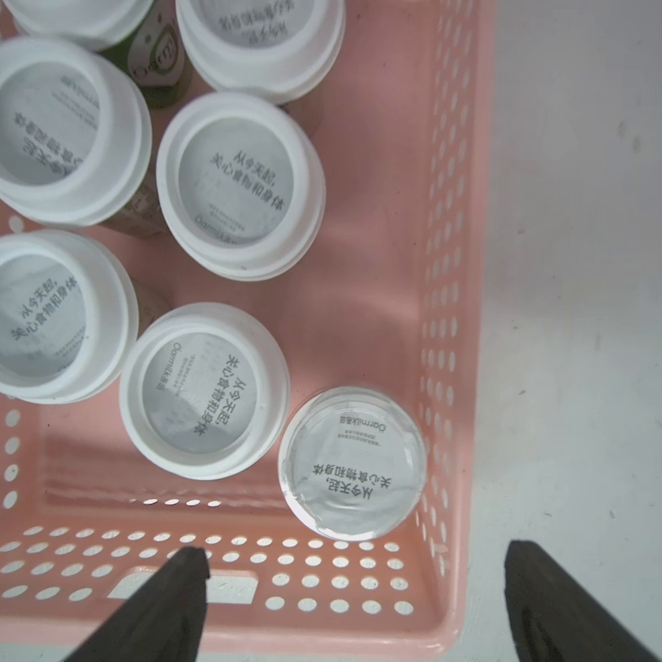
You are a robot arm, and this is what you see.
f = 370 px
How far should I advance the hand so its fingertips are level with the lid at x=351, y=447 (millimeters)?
73 millimeters
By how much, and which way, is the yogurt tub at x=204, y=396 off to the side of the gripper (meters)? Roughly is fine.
Left by 0.06 meters
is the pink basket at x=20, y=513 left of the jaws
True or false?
True
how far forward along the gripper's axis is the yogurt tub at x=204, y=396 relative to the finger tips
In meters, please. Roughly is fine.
0.07 meters
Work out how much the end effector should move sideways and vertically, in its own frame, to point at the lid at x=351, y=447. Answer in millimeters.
Right by 5 millimeters; down by 28 millimeters
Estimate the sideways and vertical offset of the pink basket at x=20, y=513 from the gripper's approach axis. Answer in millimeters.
Left by 193 millimeters; down by 96 millimeters
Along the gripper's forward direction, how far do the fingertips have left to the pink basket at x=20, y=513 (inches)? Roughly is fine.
4 inches
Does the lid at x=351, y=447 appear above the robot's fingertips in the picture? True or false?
True
